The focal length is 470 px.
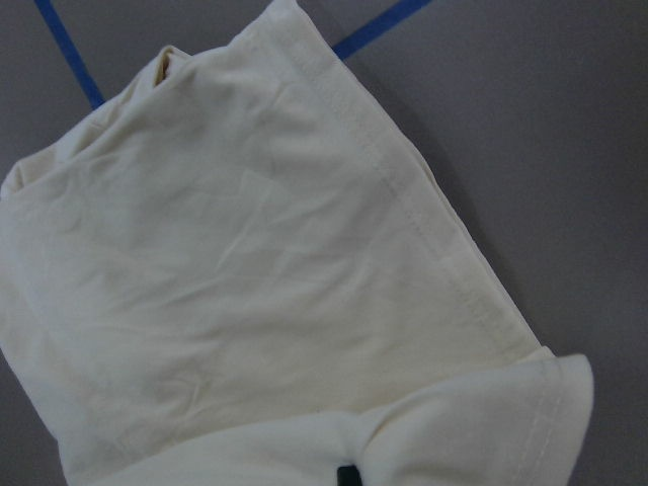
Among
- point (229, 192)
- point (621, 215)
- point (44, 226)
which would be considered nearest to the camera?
point (621, 215)

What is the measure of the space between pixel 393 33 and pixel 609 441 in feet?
0.820

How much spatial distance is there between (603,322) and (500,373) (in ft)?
0.259

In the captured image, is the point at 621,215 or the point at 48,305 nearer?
the point at 621,215

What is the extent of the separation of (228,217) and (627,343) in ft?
0.755

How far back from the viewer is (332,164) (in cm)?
26.5

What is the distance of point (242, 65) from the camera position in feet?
0.891

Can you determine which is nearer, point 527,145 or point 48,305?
point 527,145

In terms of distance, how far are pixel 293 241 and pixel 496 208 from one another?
11.5 cm

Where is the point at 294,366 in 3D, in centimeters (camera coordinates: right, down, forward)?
(-1.8, 7.4, 27.7)

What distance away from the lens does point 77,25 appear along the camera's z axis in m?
0.304

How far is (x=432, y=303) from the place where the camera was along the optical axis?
257mm

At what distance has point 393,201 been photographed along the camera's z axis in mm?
258

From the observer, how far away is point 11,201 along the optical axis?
301mm

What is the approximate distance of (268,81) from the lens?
0.268m

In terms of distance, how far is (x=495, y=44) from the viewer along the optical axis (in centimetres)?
25.1

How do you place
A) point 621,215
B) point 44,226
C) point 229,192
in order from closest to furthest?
point 621,215 → point 229,192 → point 44,226

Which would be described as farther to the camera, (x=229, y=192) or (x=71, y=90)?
(x=71, y=90)

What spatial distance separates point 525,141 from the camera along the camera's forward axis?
25.0 centimetres

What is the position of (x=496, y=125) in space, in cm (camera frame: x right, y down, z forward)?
(9.2, -6.3, 25.3)

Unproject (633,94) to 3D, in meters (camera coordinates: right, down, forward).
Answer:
(0.158, -0.076, 0.239)

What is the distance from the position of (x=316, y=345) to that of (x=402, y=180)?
0.350ft
